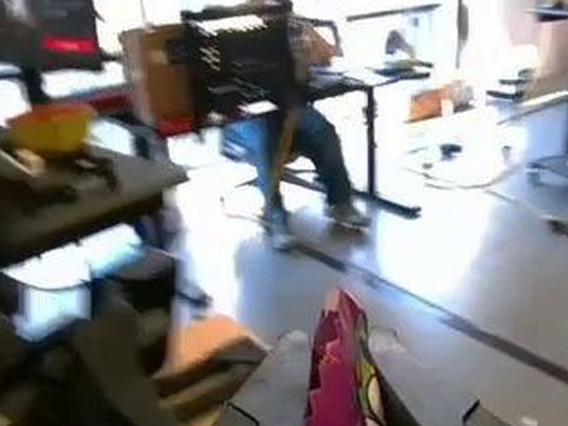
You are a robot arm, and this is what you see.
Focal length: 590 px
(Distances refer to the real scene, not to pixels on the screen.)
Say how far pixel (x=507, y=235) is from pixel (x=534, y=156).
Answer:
1.2 meters
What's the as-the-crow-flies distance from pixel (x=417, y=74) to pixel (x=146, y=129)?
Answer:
1.6 meters
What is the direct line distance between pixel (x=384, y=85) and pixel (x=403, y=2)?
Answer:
2.1 meters
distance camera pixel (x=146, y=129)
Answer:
2.4 meters
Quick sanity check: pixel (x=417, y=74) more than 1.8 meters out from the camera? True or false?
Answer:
True
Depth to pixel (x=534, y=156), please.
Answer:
4.0 meters
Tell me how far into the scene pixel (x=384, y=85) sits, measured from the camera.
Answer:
3.0 meters
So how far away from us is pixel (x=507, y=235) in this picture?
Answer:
3.1 meters
